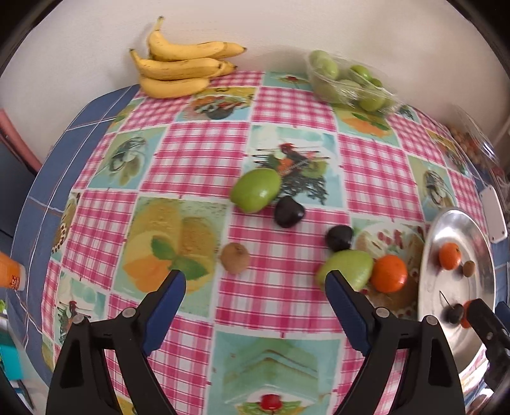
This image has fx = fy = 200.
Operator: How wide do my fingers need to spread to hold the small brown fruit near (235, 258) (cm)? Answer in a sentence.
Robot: The real-world width of the small brown fruit near (235, 258) is close to 2.5 cm.
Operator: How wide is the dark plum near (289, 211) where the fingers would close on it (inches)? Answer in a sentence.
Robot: To grasp the dark plum near (289, 211), the gripper must open about 1.1 in.
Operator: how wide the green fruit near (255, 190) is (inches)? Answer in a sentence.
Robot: A grasp on the green fruit near (255, 190) requires a jaw opening of about 1.4 in.
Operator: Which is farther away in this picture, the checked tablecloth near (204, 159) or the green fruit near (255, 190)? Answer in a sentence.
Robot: Ranking the checked tablecloth near (204, 159) and the green fruit near (255, 190) by depth, the farther comes out as the checked tablecloth.
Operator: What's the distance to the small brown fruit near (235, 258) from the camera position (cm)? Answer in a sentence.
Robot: The small brown fruit near (235, 258) lies at roughly 15.9 cm from the camera.
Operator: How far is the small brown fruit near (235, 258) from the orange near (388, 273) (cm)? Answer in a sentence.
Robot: The actual distance between the small brown fruit near (235, 258) and the orange near (388, 273) is close to 13.8 cm.
